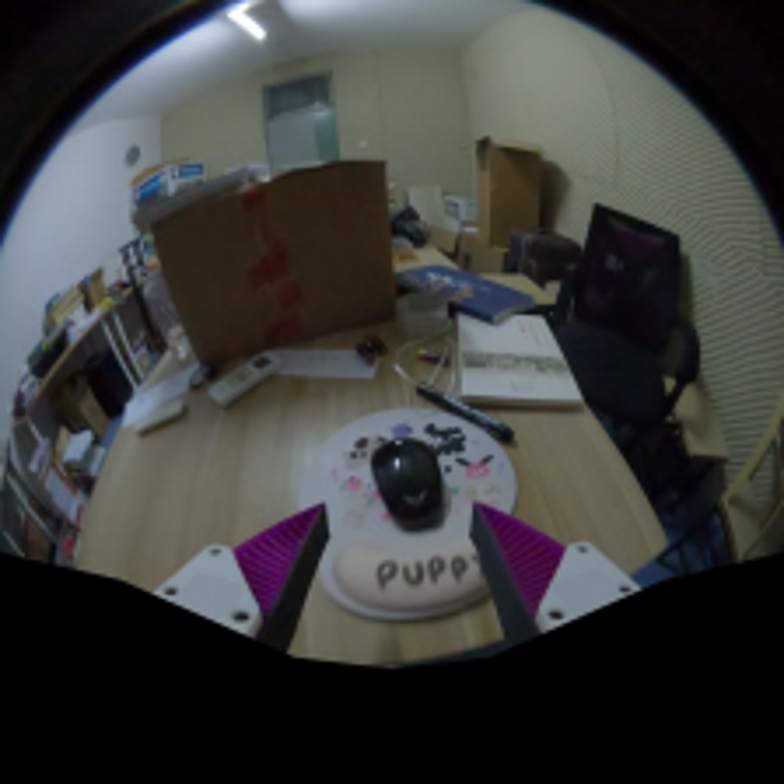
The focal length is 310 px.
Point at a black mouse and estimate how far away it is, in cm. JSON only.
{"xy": [407, 470], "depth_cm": 27.8}
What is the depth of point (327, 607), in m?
0.215
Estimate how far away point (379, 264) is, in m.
0.520
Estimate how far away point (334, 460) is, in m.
0.342
